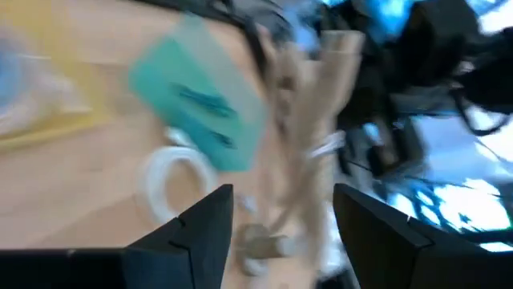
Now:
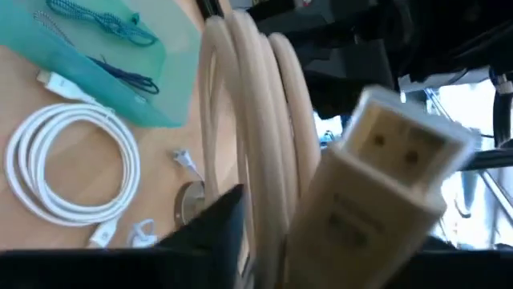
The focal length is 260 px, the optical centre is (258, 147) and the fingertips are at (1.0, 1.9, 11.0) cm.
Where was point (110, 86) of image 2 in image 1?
[204, 139]
